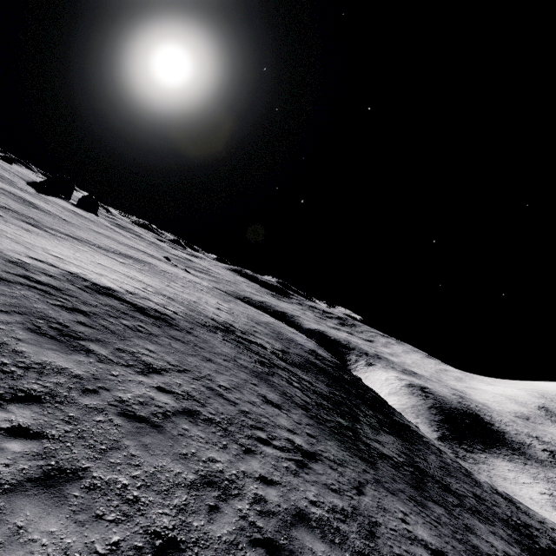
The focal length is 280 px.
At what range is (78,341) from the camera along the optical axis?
9.00 metres

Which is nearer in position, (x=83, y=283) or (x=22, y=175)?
(x=83, y=283)

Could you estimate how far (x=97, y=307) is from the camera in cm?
1228

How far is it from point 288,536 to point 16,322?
9.36 metres

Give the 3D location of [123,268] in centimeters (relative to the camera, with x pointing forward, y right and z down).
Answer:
(2381, -1321, -78)

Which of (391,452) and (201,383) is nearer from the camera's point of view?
(201,383)

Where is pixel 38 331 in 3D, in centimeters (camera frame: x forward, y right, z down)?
(835, -719, 161)

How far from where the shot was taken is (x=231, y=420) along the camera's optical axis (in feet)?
31.8

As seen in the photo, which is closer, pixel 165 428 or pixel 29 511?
pixel 29 511

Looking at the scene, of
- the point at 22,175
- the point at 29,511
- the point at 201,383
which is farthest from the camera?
the point at 22,175

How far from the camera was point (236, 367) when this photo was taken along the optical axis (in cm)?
1495

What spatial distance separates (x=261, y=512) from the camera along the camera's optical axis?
21.5ft

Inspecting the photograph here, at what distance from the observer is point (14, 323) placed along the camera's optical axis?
8070mm

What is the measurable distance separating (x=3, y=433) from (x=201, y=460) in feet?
13.3

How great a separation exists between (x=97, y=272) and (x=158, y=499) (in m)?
16.6

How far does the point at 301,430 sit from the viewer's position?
488 inches

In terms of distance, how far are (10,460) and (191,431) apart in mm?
4073

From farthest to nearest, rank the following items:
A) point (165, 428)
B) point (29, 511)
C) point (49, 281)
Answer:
point (49, 281), point (165, 428), point (29, 511)

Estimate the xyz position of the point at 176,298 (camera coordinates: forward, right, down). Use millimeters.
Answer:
(22266, -8106, 1635)

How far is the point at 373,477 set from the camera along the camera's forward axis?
12711 mm

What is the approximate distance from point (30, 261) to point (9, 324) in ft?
25.4

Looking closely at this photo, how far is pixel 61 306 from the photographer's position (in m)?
10.6

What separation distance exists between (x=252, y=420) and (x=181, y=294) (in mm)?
16425
